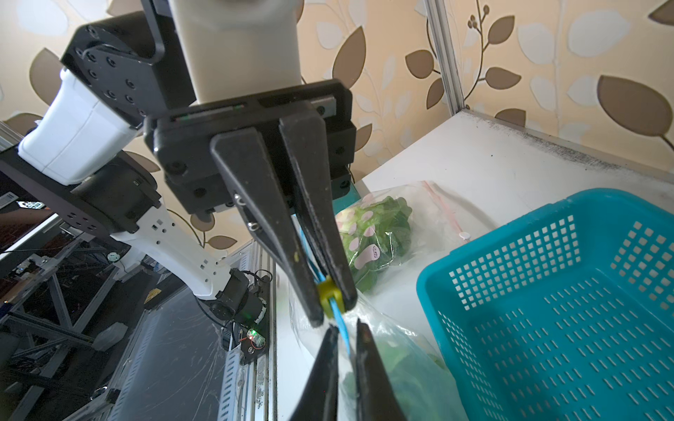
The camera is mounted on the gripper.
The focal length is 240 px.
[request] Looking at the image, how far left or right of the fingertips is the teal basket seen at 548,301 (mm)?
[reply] right by 280 mm
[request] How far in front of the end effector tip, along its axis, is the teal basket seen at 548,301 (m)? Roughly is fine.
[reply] 0.17 m
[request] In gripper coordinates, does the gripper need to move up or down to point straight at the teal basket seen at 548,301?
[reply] down
